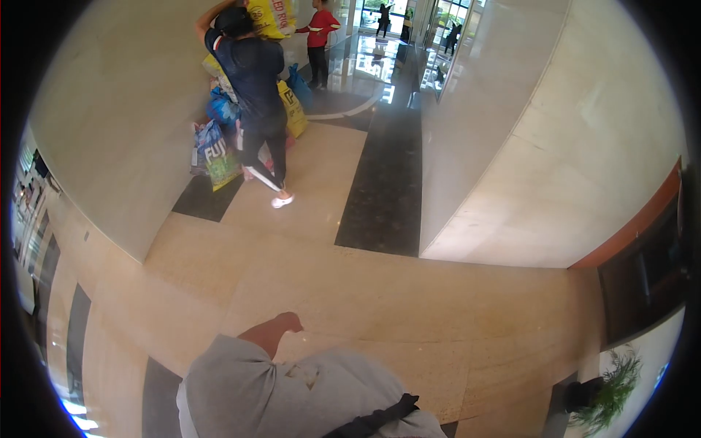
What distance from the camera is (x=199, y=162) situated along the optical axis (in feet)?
5.171

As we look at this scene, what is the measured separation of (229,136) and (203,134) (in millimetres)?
286

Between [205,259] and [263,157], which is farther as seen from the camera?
[263,157]

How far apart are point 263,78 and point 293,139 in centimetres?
117.1

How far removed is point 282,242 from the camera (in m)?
1.559

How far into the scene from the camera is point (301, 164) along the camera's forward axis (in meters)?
1.937

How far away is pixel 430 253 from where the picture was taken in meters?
1.524

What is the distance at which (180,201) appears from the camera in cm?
158.2

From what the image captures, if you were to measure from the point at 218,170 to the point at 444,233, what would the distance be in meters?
1.780

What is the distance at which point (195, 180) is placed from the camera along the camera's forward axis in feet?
5.364

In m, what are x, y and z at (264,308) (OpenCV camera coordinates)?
(-0.618, 0.593, 1.355)

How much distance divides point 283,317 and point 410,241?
4.067 feet

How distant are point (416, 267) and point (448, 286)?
0.885 feet

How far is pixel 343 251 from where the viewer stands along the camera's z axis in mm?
1573

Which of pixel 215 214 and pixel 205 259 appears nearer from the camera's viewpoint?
pixel 205 259

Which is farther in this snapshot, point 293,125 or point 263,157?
point 293,125

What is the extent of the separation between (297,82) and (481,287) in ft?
8.870

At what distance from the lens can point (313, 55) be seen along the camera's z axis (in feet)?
7.706

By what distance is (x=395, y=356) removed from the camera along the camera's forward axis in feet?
4.123

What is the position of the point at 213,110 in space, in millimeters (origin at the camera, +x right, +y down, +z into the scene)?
(-1252, -975, 1509)

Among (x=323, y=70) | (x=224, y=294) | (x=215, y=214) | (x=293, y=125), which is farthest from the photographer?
(x=323, y=70)

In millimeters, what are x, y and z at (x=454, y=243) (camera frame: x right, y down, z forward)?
(648, 145, 1354)

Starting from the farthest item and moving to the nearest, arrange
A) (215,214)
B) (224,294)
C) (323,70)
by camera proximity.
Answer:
1. (323,70)
2. (215,214)
3. (224,294)
